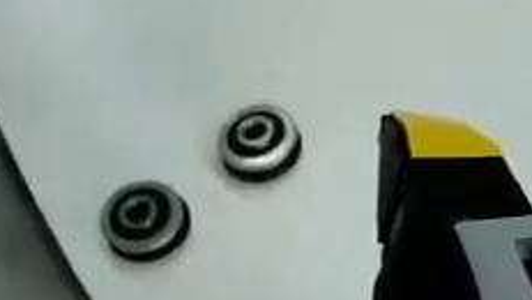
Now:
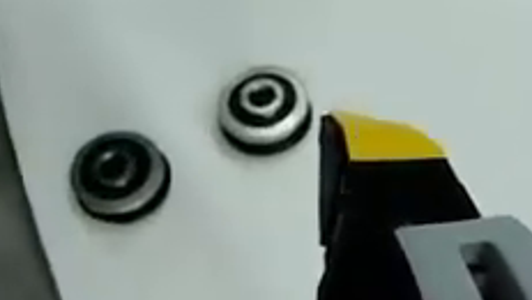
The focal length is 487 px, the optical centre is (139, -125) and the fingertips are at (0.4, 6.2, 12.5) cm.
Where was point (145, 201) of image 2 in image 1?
[170, 237]
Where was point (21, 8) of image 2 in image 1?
[21, 87]
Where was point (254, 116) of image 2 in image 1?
[251, 149]
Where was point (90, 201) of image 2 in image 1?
[122, 245]
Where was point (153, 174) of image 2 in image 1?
[173, 213]
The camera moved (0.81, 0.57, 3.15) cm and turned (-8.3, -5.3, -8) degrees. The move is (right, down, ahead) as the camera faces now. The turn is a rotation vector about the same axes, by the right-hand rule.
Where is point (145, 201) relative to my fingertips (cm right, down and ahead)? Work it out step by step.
Match in image 1: (170, 237)
Lens distortion: too large to triangulate
Estimated depth ≈ 16.5 cm
Right of the camera ≈ 0.2 cm
Down from the camera ≈ 13.1 cm
From the fingertips = (right, down, depth) − fingertips = (0.2, 13.1, 16.5) − (0.4, 6.2, 12.5) = (-0.2, 6.9, 4.0) cm
Between the fingers? no
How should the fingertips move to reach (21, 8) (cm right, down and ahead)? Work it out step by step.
Match in image 1: (21, 87)
Lens distortion: too large to triangulate
Estimated depth ≈ 32.4 cm
Right of the camera ≈ -8.2 cm
Down from the camera ≈ 9.2 cm
From the fingertips = (right, down, depth) − fingertips = (-8.2, 9.2, 32.4) − (0.4, 6.2, 12.5) = (-8.6, 3.0, 19.9) cm
Between the fingers? no
